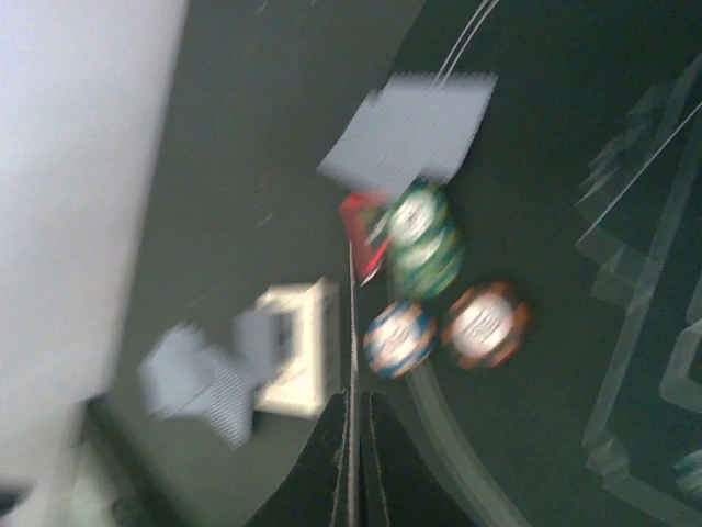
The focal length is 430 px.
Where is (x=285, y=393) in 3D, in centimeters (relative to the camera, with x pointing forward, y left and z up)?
(32.6, 4.6, -9.8)

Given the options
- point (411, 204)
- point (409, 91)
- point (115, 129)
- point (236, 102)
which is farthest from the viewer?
point (115, 129)

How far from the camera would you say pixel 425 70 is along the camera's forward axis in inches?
11.29

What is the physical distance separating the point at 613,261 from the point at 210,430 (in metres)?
0.38

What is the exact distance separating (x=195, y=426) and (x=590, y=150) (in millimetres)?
426

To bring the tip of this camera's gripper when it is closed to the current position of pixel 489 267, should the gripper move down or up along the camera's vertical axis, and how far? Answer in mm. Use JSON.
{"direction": "up", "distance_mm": 32}

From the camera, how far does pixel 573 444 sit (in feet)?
0.68

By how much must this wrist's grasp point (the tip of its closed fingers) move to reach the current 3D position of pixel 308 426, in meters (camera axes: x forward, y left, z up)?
(0.237, 0.032, -0.092)

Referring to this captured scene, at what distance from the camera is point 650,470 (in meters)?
0.19

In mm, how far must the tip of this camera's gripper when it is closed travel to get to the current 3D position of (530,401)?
162

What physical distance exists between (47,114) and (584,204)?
61.4cm

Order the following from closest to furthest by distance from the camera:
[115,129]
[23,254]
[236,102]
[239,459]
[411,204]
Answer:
1. [411,204]
2. [239,459]
3. [236,102]
4. [23,254]
5. [115,129]

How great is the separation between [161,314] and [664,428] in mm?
491

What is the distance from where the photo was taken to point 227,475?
398 millimetres

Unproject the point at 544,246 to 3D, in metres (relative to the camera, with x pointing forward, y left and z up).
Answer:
(0.226, -0.104, 0.010)

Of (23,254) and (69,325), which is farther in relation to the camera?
(69,325)

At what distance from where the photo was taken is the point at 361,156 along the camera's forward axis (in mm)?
310

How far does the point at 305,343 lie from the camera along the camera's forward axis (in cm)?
31.6

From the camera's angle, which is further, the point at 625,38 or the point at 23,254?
the point at 23,254

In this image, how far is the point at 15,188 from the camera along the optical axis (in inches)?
20.99

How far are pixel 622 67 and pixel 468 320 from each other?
0.15m

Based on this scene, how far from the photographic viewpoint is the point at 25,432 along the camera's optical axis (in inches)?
24.14

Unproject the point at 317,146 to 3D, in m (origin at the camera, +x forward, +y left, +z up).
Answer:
(0.354, 0.024, 0.097)

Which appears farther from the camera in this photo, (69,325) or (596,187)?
(69,325)

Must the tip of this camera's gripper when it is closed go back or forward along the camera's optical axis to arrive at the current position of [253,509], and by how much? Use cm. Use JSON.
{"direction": "back", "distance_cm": 4.5}

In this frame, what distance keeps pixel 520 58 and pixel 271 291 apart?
0.777 feet

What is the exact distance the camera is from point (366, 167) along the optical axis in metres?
0.30
